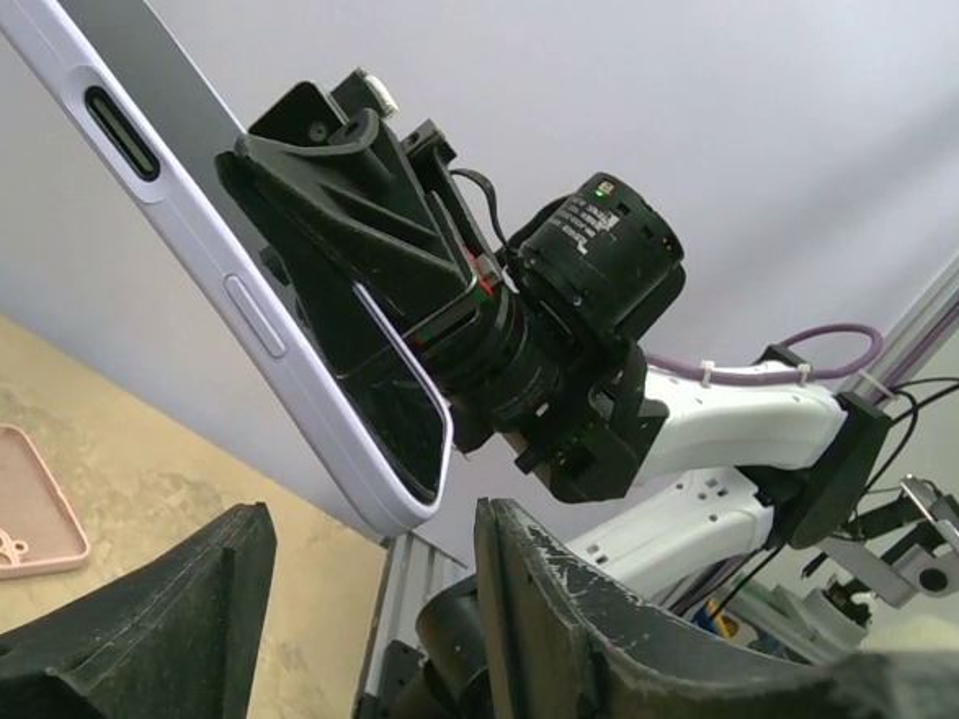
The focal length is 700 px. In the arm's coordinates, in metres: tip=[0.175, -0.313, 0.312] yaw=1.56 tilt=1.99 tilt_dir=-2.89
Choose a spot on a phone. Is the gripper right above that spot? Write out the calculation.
Phone: pixel (110, 64)
Going straight down, the gripper lands at: (375, 517)
Offset right in the image ≈ -0.086 m
Offset up in the image ≈ 0.009 m
Image right, in the arm's axes = (cos(yaw), sin(yaw)) = (cos(1.56), sin(1.56)) = (0.011, 1.000)
Image up, in the arm's axes = (-sin(yaw), cos(yaw)) = (-1.000, 0.011)
Move = offset right · image right + offset up · image up = -0.086 · (0.011, 1.000) + 0.009 · (-1.000, 0.011) = (-0.010, -0.086) m
New position = tip + move = (0.175, -0.313) + (-0.010, -0.086) = (0.165, -0.399) m
Distance to move = √((-0.010)² + (-0.086)²) = 0.087 m
Lined up (within 0.02 m)? 0.087 ≥ 0.02, so no
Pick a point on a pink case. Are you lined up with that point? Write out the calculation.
Pink case: pixel (13, 515)
Going straight down, the gripper lands at: (375, 517)
Offset right in the image ≈ -0.148 m
Offset up in the image ≈ 0.309 m
Image right, in the arm's axes = (cos(yaw), sin(yaw)) = (cos(1.56), sin(1.56)) = (0.011, 1.000)
Image up, in the arm's axes = (-sin(yaw), cos(yaw)) = (-1.000, 0.011)
Move = offset right · image right + offset up · image up = -0.148 · (0.011, 1.000) + 0.309 · (-1.000, 0.011) = (-0.311, -0.145) m
New position = tip + move = (0.175, -0.313) + (-0.311, -0.145) = (-0.136, -0.458) m
Distance to move = √((-0.311)² + (-0.145)²) = 0.343 m
Lined up (within 0.02 m)? 0.343 ≥ 0.02, so no
